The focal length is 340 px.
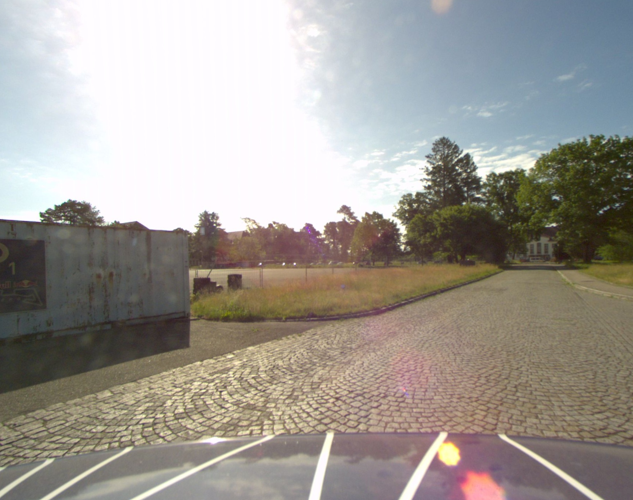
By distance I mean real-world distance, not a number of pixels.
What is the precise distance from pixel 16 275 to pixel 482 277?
29223 mm

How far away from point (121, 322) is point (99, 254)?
5.89 feet

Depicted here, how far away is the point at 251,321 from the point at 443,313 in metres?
5.87

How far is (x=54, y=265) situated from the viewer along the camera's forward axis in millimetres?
7696

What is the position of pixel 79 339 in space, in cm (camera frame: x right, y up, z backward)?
(-548, -208, -796)

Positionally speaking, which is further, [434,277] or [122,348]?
[434,277]

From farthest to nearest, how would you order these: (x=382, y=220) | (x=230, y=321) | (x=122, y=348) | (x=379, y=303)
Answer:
(x=382, y=220) > (x=379, y=303) > (x=230, y=321) > (x=122, y=348)

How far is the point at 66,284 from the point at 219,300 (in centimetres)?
543

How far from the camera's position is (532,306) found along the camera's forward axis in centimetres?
1084

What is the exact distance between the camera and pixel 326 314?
10.1 m

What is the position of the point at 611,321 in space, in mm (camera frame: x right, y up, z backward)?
(7345, -1789, -7923)

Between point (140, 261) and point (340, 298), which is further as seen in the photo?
point (340, 298)

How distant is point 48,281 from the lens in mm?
7580

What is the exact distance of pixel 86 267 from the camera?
8.17 meters

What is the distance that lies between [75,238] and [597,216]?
190 ft

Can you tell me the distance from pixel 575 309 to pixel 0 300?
1467 cm

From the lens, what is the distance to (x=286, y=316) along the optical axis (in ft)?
32.5

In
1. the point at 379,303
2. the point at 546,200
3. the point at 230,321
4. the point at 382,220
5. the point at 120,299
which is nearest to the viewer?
the point at 120,299

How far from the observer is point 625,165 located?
4200cm

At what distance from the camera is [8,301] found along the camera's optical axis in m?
6.99

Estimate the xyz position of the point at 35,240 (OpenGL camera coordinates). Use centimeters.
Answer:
(-596, 18, -746)

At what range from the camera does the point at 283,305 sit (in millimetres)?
11329

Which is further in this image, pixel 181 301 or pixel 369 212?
pixel 369 212
